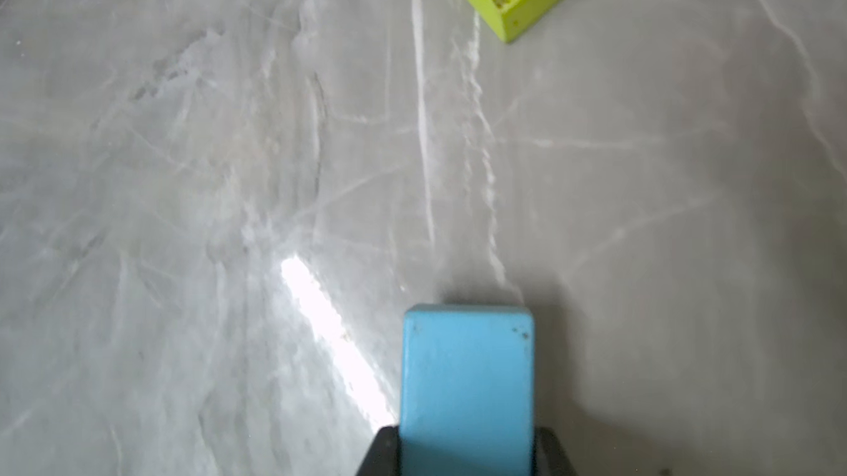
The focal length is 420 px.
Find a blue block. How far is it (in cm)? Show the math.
Pixel: (466, 347)
Endpoints: (401, 446), (531, 449)
Size in the image = √((531 - 401)² + (449 - 446)²) = 130 px
True size ≈ 2.6 cm
Distance = focal length · true size / size in the image = 420 · 2.6 / 130 = 8.4 cm
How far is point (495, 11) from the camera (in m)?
0.108
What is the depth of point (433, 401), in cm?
8.7
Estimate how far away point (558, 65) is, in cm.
11.7
